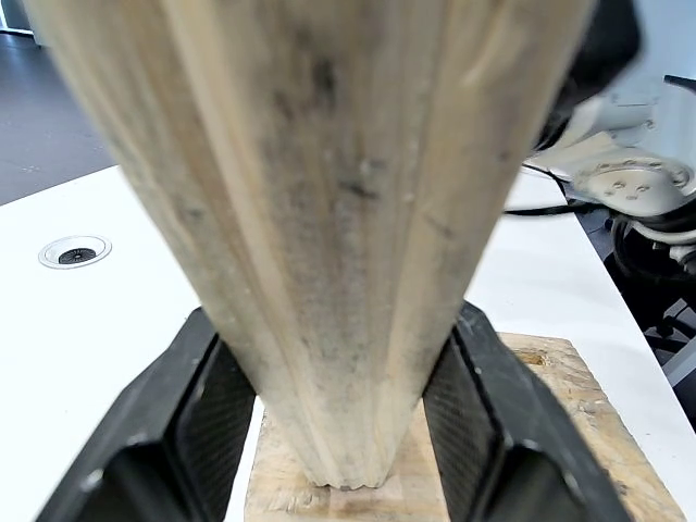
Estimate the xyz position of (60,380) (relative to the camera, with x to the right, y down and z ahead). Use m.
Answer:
(-0.179, 0.064, 0.205)

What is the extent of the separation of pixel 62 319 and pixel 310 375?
10.41 inches

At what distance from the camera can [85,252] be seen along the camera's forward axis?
0.29 meters

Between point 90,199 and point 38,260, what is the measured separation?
110 millimetres

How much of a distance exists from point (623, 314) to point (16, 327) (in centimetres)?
54.9

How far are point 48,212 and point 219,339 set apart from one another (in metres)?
0.39

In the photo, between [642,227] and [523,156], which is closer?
[523,156]

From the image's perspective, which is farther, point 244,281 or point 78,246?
point 78,246

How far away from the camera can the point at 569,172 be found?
0.602ft

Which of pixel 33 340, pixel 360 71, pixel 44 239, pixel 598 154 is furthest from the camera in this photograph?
pixel 44 239

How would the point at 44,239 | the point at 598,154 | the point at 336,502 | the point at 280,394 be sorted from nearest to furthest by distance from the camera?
the point at 280,394
the point at 336,502
the point at 598,154
the point at 44,239

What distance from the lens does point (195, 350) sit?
0.06 meters

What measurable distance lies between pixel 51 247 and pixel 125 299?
0.326 ft

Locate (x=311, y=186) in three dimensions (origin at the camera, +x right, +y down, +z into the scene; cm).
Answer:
(-0.4, -1.1, 4.0)

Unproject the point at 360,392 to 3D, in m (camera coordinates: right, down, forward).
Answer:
(0.003, 0.024, 0.069)

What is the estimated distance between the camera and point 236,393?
66 millimetres

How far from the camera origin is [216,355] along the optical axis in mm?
61

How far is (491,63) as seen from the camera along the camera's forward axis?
0.03 m

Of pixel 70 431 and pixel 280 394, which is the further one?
pixel 70 431

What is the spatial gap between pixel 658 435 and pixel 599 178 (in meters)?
0.21

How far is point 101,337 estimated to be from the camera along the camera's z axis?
234 mm

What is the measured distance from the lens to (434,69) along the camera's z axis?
0.03 metres

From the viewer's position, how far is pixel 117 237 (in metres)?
0.32
